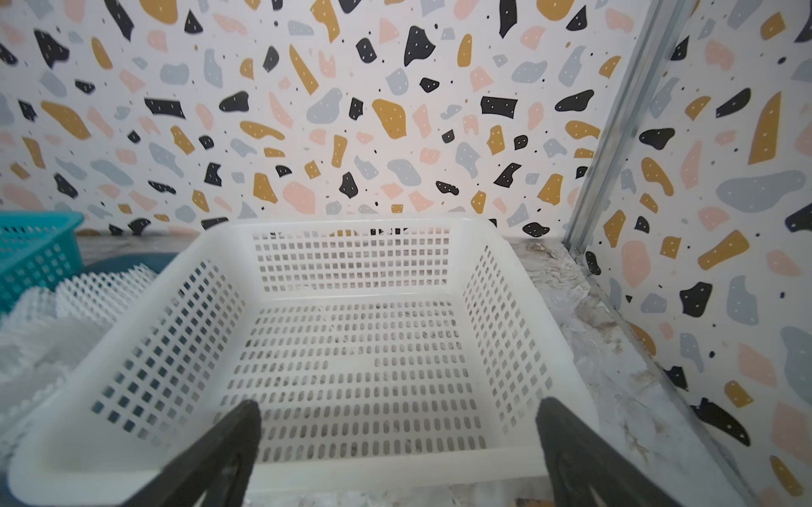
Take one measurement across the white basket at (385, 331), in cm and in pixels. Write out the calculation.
Actual size ~ 35.0 cm
Edge pixels: (79, 366), (567, 345)
Size in pixels = sqrt((567 - 79)**2 + (366 - 345)**2) = 488 px
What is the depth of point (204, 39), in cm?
37.7
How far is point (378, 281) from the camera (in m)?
0.383
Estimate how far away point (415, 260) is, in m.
0.371
